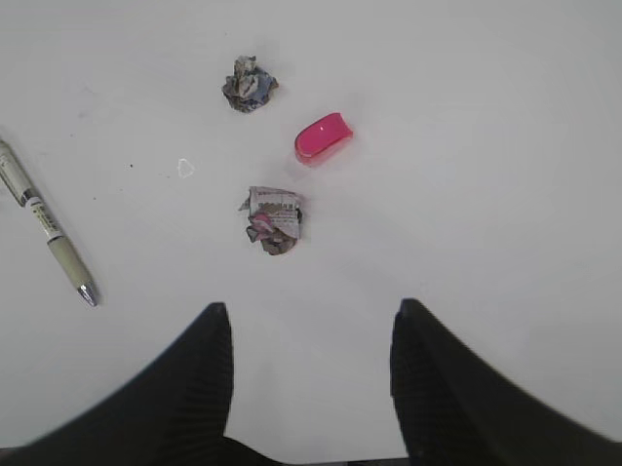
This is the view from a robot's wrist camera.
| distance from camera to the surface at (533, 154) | 31.9 centimeters |
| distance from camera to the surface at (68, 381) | 34.9 centimeters |
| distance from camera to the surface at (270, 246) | 32.4 centimeters |
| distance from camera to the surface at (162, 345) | 34.3 centimeters |
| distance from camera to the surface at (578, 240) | 31.7 centimeters |
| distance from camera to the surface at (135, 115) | 34.5 centimeters |
